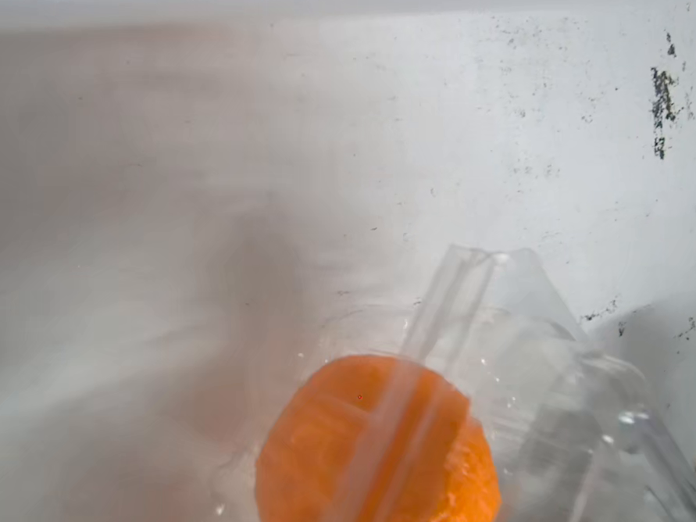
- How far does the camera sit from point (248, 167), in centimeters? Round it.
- Point (248, 167) sits about 16 centimeters away.
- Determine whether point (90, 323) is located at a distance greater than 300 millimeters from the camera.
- no
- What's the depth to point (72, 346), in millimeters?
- Looks like 139 millimeters.
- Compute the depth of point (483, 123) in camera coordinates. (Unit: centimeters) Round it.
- 22 centimeters, roughly.
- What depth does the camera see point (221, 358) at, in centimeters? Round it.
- Estimated at 16 centimeters.
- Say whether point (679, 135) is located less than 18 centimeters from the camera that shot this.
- no
